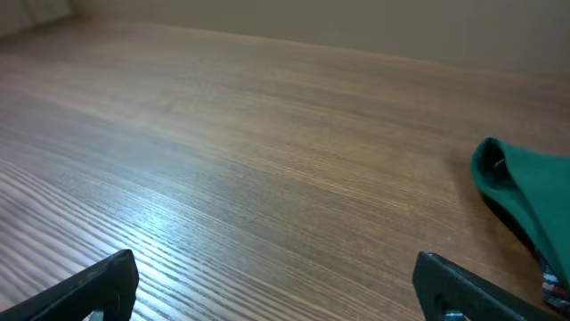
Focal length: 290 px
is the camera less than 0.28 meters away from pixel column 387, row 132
No.
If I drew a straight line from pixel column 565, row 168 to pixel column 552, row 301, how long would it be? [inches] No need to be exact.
5
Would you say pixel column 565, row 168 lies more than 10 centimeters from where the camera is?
Yes.
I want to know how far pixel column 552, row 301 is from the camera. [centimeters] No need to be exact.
21
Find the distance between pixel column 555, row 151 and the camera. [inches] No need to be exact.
14
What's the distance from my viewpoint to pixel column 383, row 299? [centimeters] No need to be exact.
23
